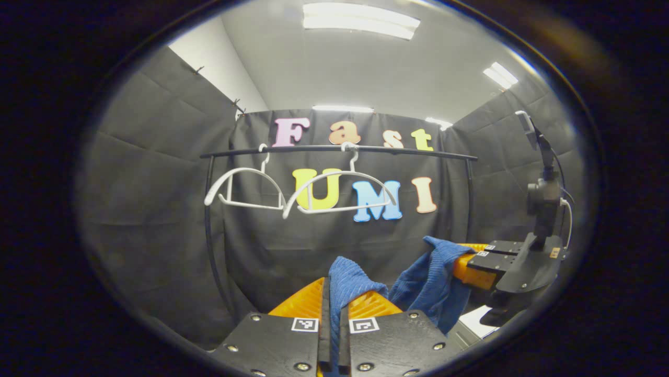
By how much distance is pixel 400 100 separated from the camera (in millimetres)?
2137

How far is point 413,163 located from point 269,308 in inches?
63.31

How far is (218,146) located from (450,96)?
9.310 feet

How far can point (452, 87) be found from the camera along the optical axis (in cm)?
138.5

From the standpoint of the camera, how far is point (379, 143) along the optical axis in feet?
3.875

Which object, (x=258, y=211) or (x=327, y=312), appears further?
(x=258, y=211)

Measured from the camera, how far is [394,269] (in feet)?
3.128

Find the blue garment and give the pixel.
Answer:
[428,283]

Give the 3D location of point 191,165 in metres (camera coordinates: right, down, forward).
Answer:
(-0.883, -0.173, 0.745)

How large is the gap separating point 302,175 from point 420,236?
3.094ft

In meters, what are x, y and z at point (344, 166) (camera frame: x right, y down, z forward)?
(0.070, -0.181, 1.115)

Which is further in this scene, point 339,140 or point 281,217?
point 339,140

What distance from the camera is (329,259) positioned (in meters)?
0.945

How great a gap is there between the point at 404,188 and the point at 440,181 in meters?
0.329

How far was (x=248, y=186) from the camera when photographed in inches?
41.09

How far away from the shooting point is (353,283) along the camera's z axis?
0.363 ft

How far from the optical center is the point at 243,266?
893 mm

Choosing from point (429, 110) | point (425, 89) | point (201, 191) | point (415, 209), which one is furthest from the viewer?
point (429, 110)
